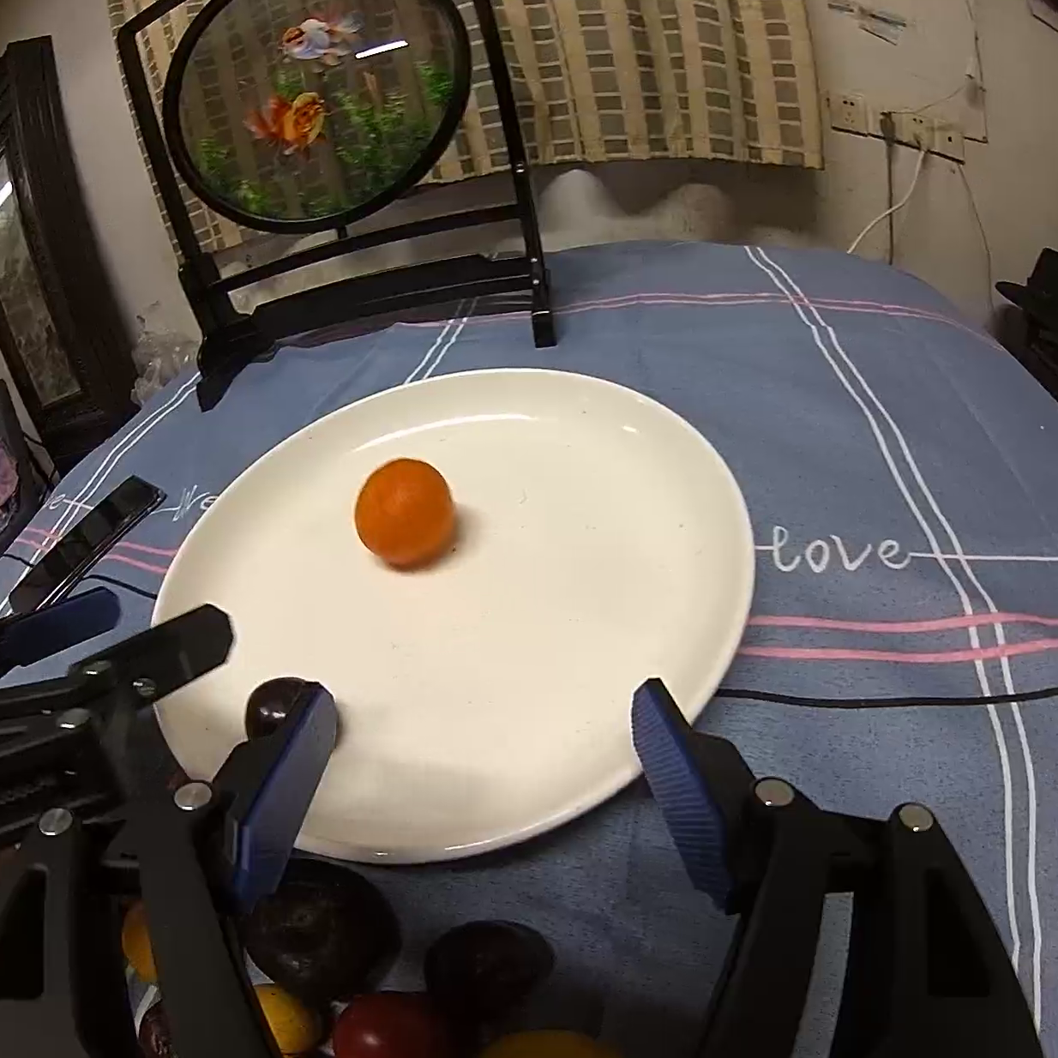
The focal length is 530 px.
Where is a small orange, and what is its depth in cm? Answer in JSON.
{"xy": [405, 514], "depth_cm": 21.2}
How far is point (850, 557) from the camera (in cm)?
18.3
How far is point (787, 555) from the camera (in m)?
0.20
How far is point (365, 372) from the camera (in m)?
0.41
